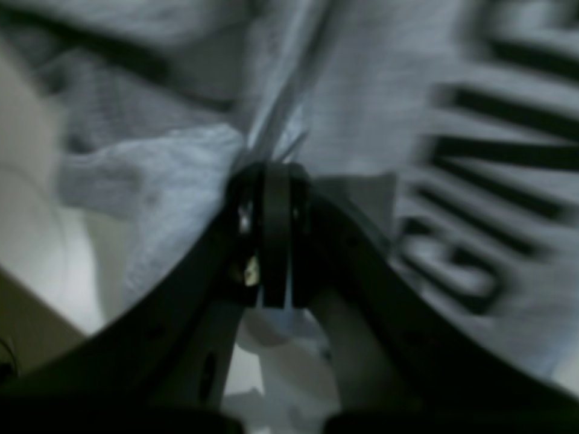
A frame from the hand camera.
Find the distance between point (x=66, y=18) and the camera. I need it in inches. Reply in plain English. Point (x=66, y=18) lies at roughly 6.5 inches from the camera.
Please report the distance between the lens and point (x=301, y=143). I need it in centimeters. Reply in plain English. From the lens, point (x=301, y=143) is about 13.3 centimeters away.
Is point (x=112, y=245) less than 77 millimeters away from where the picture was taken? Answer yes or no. No.
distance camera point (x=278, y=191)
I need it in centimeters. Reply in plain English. The distance from the camera to point (x=278, y=191) is 9.4 centimeters.
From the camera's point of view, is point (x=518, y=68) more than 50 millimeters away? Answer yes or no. Yes.
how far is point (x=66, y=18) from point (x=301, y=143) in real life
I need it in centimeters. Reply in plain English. distance from point (x=301, y=143) to point (x=66, y=18) is roughly 14.2 centimeters
